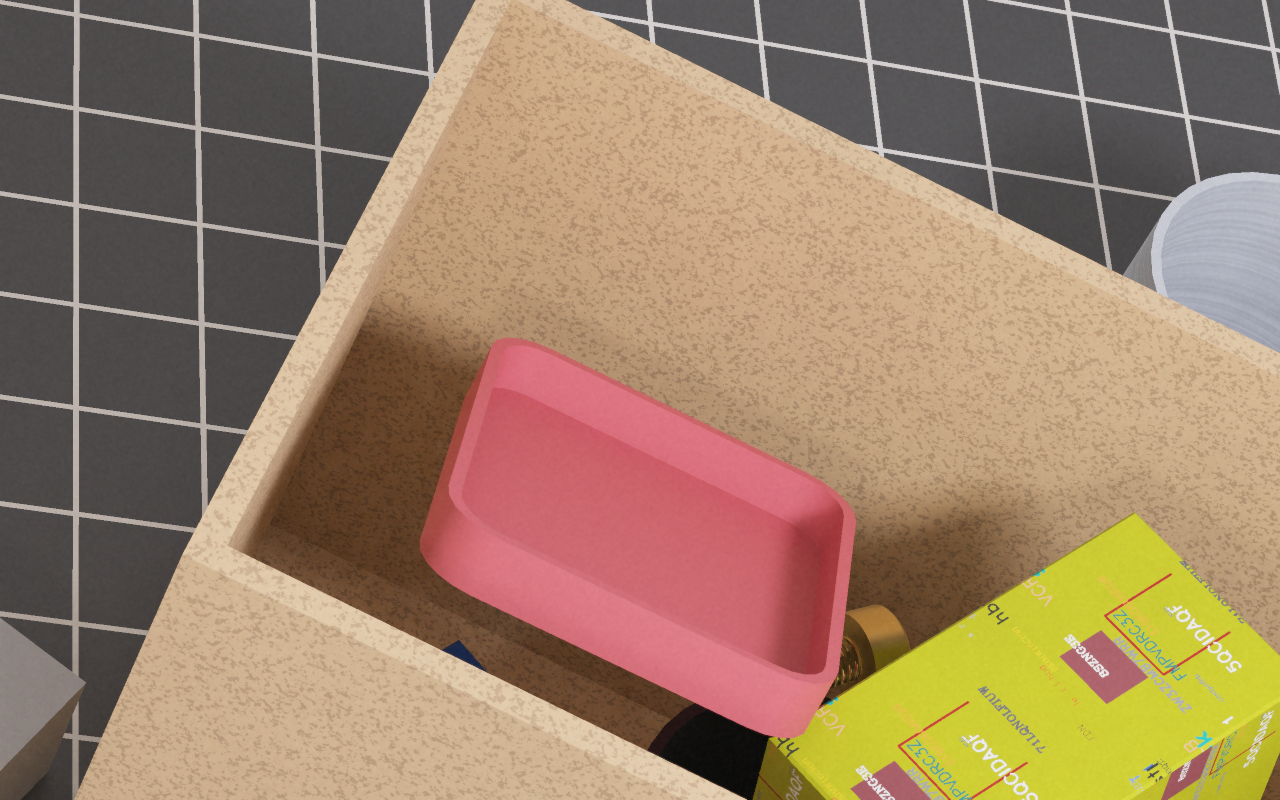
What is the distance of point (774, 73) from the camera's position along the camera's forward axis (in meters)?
1.498

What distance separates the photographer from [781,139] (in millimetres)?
1172

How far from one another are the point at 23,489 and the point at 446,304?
14.0 centimetres

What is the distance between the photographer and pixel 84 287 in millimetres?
1361

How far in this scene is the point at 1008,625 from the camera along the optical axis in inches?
45.16

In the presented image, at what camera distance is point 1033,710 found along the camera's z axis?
3.716 feet

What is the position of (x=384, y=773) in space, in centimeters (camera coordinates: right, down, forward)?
(-5.5, 8.1, 106.9)

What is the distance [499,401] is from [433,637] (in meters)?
0.150

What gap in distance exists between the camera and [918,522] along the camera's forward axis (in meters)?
1.249

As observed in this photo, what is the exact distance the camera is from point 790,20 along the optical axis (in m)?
1.514

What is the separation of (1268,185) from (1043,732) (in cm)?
31.4

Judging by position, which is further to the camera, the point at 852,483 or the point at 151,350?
the point at 151,350

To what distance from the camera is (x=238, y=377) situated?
1.360 m

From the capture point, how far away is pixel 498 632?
1331mm

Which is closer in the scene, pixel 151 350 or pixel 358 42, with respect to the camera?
pixel 151 350

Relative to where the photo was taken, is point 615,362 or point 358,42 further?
point 358,42

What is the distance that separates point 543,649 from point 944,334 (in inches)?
7.21

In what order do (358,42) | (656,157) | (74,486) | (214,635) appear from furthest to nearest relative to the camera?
(358,42)
(74,486)
(656,157)
(214,635)

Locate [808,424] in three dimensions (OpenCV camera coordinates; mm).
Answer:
(42, 6, 1237)

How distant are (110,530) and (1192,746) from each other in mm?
326

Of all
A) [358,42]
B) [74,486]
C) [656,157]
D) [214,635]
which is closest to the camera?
[214,635]

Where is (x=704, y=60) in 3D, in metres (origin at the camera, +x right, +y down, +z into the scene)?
(0.019, -0.102, 1.491)

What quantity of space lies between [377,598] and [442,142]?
0.187 m
